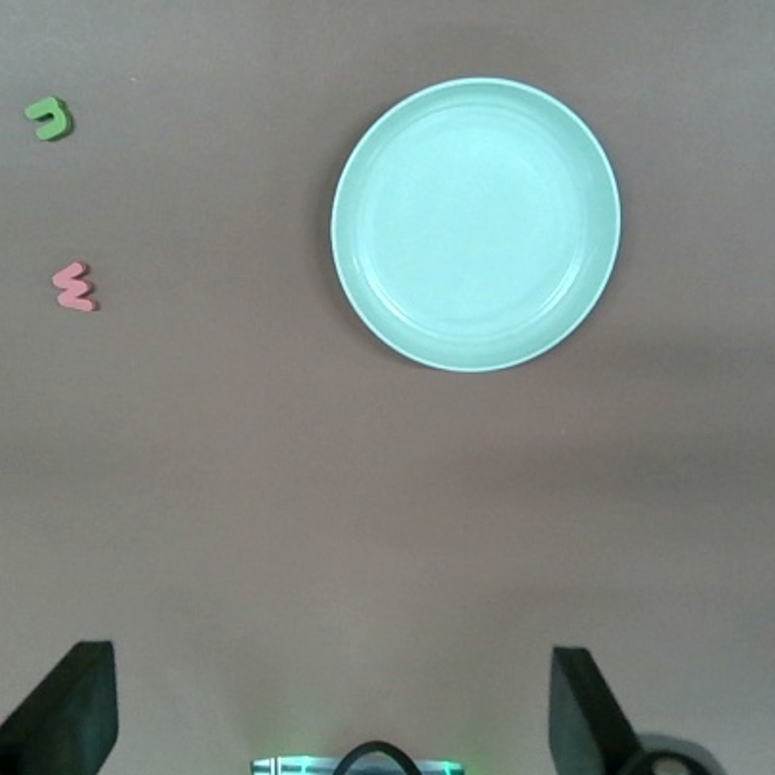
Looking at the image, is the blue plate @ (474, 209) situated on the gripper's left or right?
right
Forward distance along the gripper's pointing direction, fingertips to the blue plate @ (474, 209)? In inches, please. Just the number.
15
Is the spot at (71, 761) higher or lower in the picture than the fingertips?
lower
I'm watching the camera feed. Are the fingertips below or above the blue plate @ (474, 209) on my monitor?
below
